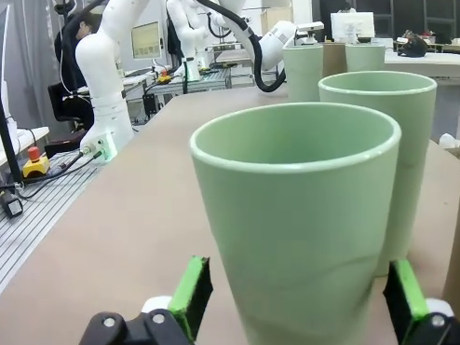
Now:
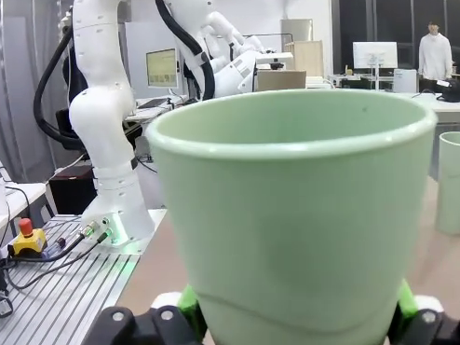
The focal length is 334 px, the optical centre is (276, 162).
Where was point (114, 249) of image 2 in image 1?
[106, 164]
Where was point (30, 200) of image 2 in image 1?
[36, 138]
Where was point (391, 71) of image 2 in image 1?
[368, 40]
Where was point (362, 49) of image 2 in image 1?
[340, 20]
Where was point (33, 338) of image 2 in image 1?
[39, 224]
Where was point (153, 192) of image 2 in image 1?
hidden
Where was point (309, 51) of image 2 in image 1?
[281, 17]
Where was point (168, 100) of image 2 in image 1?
[152, 69]
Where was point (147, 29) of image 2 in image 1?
hidden
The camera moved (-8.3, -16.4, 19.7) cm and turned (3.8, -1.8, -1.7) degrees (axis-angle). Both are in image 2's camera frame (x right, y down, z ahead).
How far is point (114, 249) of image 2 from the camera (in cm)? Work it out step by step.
In image 1: (106, 164)
Lens distortion: too large to triangulate
Depth ≈ 75.3 cm
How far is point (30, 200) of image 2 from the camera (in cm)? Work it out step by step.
In image 1: (36, 138)
Lens distortion: too large to triangulate
Depth ≈ 81.9 cm
